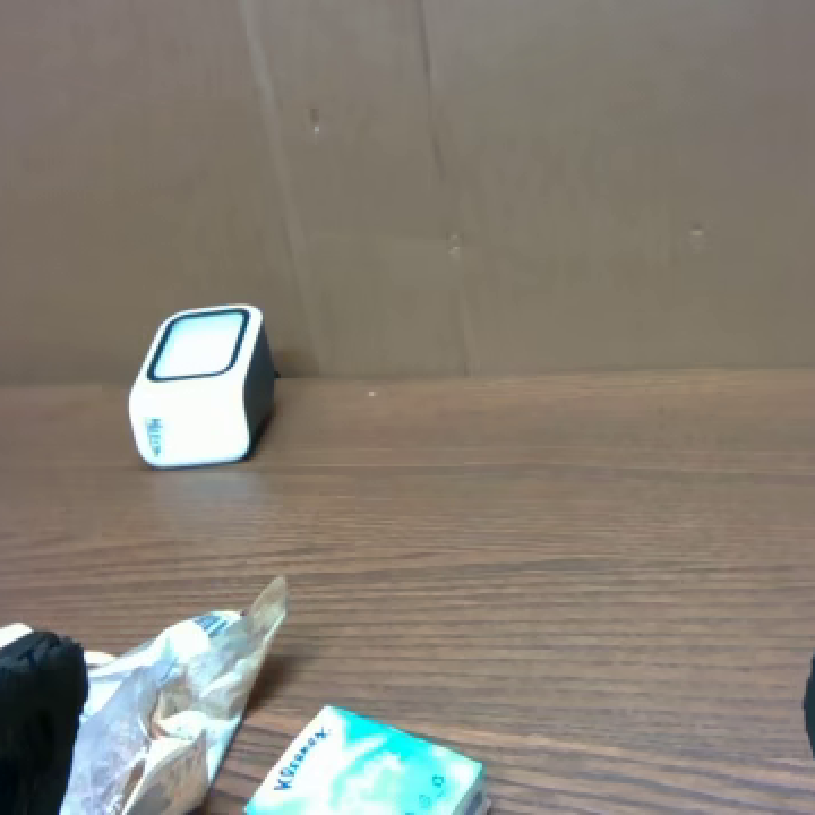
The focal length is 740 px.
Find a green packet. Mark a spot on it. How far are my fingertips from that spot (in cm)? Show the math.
Where the fingertips would meet: at (456, 674), depth ≈ 9.5 cm
Green packet: at (356, 768), depth ≈ 26.5 cm
Ahead = object depth - fingertip depth = 26.5 - 9.5 = 17.0 cm
Right of the fingertips ≈ -3.6 cm
Down from the fingertips ≈ 9.7 cm
Distance = sqrt(ahead^2 + right^2 + down^2) = sqrt(17.0^2 + (-3.6)^2 + 9.7^2) = 19.9 cm
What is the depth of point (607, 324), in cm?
60.8
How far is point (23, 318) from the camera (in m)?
0.768
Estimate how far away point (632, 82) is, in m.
0.522
